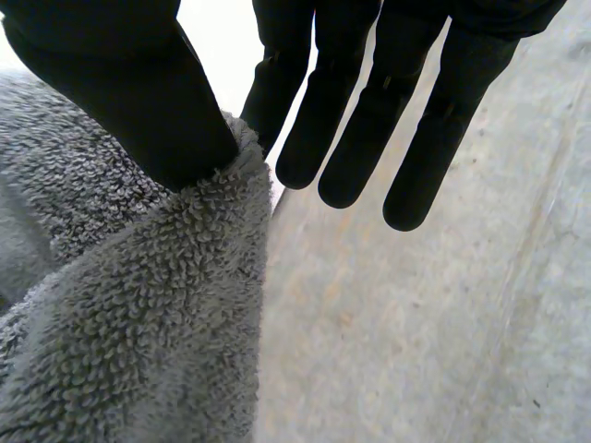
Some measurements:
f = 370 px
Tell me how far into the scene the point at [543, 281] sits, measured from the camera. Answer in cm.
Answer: The point at [543, 281] sits about 55.4 cm away.
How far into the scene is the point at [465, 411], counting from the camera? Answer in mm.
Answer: Estimated at 549 mm.
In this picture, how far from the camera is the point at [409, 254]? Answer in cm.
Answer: Approximately 70.1 cm.
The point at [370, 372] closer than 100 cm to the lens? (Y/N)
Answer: Y
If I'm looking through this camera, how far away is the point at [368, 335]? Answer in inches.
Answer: Around 27.0 in.
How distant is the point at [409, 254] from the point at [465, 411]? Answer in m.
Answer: It comes to 0.274 m.
